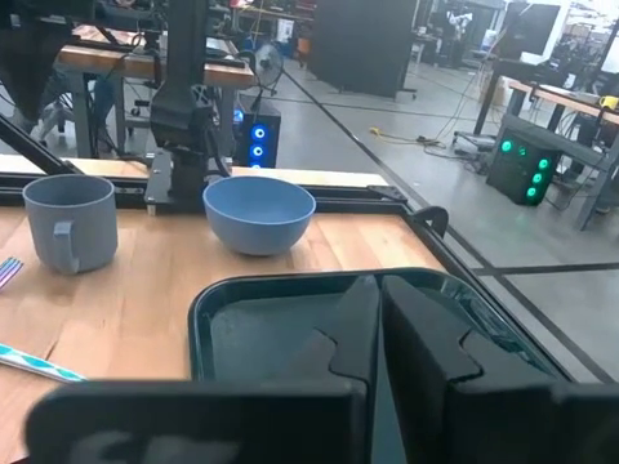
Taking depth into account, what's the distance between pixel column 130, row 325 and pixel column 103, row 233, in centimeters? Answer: Approximately 11.9 cm
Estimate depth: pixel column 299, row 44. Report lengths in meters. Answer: Approximately 5.226 m
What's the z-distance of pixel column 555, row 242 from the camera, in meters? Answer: Approximately 2.729 m
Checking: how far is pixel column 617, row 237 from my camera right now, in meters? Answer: Approximately 2.967 m
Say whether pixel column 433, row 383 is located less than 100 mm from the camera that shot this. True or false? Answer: True
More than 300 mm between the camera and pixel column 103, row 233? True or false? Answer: True
